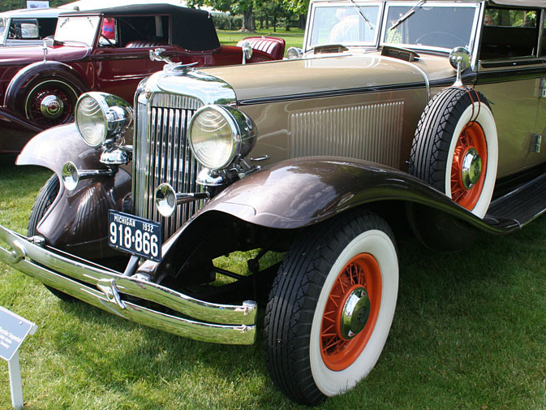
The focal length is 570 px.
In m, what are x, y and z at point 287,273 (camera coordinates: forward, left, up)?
(2.34, -0.06, -0.28)

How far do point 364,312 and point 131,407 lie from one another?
1.11 metres

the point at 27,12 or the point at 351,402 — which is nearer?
the point at 351,402

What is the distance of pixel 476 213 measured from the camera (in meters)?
3.44

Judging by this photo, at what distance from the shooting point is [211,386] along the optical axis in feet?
8.87

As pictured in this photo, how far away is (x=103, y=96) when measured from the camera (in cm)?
309

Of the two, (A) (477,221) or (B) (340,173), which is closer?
(B) (340,173)

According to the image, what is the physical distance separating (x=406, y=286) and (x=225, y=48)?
5864 millimetres

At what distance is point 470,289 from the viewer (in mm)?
3594

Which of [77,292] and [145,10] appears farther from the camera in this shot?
[145,10]

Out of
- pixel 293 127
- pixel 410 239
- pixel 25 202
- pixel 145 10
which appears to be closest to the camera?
pixel 293 127

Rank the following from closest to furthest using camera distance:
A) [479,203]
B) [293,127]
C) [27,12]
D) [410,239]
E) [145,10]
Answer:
[293,127]
[479,203]
[410,239]
[145,10]
[27,12]

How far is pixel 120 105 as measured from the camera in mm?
3089

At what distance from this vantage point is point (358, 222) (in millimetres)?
2453

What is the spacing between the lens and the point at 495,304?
134 inches

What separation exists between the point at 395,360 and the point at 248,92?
1.50 metres

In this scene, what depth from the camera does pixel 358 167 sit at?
247cm

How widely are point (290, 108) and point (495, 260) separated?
83.4 inches

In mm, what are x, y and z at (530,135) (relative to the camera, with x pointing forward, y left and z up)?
(4332, -2027, 542)

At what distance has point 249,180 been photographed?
240 cm

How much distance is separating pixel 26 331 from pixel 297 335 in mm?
1109

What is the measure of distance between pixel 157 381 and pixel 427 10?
2.89 meters

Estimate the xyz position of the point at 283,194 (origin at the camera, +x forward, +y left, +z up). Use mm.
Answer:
(2223, -43, 42)
